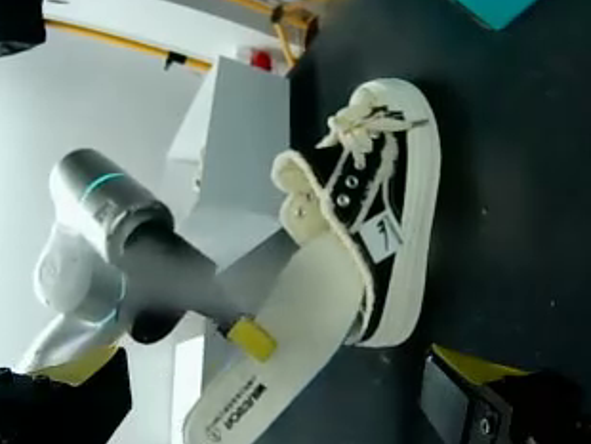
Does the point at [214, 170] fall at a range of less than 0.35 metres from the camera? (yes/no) no
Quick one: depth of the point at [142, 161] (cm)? 184.2 centimetres
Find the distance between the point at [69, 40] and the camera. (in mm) 1844 millimetres
